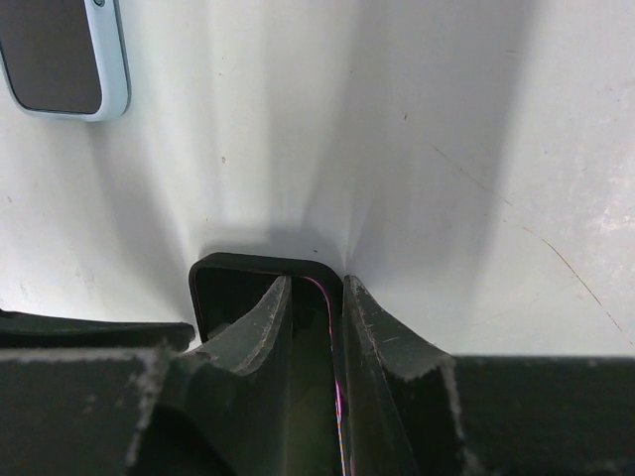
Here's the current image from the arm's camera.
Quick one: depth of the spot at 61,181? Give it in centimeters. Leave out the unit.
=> 20.7
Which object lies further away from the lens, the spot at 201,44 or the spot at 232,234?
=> spot at 232,234
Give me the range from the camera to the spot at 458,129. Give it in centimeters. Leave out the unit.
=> 11.2
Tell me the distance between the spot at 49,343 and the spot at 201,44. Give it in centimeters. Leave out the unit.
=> 12.9
